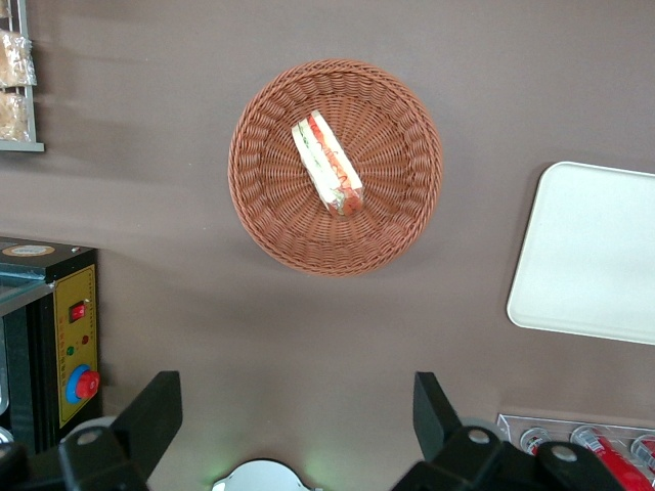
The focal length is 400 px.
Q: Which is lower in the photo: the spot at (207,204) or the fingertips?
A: the fingertips
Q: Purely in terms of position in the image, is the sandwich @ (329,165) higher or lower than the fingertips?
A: higher
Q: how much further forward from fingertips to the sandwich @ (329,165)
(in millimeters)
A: approx. 352 millimetres
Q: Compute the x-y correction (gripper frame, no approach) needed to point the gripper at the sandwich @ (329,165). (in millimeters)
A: right 13 millimetres and up 102 millimetres
